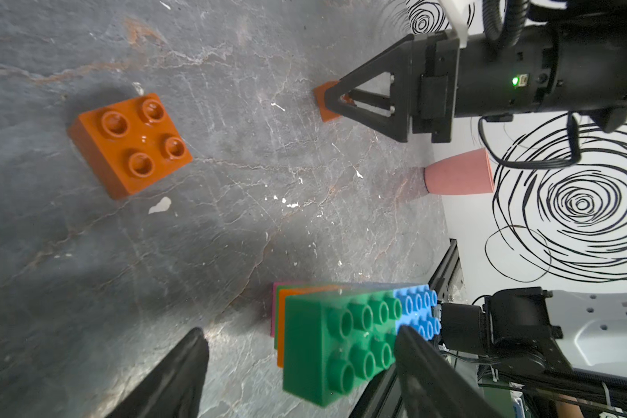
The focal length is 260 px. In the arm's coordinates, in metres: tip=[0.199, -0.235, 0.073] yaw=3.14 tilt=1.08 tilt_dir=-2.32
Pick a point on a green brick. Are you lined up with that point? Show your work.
Green brick: at (337, 346)
Spot straight below the gripper: (299, 334)
Gap right in the picture ≈ 0.010 m
Gap up in the picture ≈ -0.004 m
Picture right, in the arm's axes = (cos(yaw), sin(yaw)) = (cos(3.14), sin(3.14)) = (-1.000, 0.002)
Picture up, in the arm's axes = (-sin(yaw), cos(yaw)) = (-0.002, -1.000)
Move = gap right * picture right + gap up * picture up = 0.010 * (-1.000, 0.002) + (-0.004) * (-0.002, -1.000) = (-0.010, 0.004) m
New position = tip + move = (0.199, -0.235) + (-0.010, 0.004) = (0.189, -0.231) m
Distance to move = sqrt((-0.010)^2 + 0.004^2) = 0.011 m
Lined up (within 0.02 m)? 0.011 < 0.02, so yes
